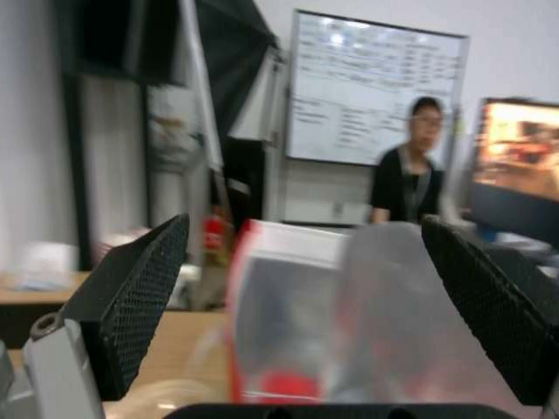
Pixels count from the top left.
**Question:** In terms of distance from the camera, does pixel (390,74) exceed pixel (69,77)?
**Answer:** yes

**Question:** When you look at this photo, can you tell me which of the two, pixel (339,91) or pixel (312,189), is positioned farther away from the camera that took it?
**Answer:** pixel (312,189)

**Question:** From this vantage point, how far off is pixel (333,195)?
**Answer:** 298 centimetres

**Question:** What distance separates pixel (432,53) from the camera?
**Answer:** 260 centimetres

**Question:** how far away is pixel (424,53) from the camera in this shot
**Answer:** 259 centimetres

